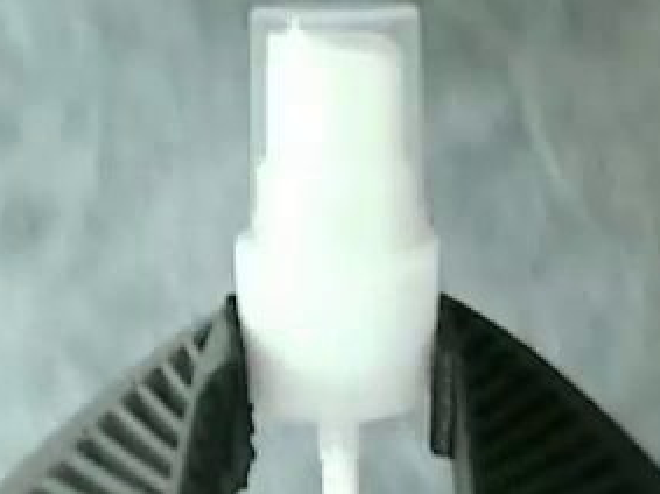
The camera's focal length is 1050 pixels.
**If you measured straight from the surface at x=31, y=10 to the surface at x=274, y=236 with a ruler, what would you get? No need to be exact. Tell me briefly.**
Around 56 mm.

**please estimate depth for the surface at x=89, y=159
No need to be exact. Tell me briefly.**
Roughly 161 mm from the viewpoint.

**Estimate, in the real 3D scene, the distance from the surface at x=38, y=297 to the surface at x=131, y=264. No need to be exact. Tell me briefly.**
~16 mm

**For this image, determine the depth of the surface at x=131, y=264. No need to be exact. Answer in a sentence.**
It's 168 mm away.

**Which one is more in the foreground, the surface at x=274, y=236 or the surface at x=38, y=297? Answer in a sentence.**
That would be the surface at x=274, y=236.

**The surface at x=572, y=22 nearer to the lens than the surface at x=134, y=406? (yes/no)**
No

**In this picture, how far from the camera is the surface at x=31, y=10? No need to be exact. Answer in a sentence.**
The depth is 152 mm.

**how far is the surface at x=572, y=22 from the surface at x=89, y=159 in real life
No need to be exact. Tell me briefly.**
roughly 74 mm

